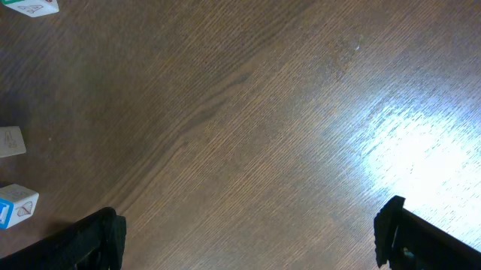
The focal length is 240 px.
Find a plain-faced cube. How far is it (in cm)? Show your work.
Pixel: (19, 198)
Opposite edges: (19, 186), (19, 221)
Span in the image = 221 − 186 = 35 px
Actual span ≈ 3.7 cm
Distance from the camera = focal length × actual span ÷ span in the image = 240 × 3.7 ÷ 35 = 25.4 cm
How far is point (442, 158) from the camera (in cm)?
26.6
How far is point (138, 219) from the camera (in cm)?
27.5
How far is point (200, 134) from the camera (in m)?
0.264
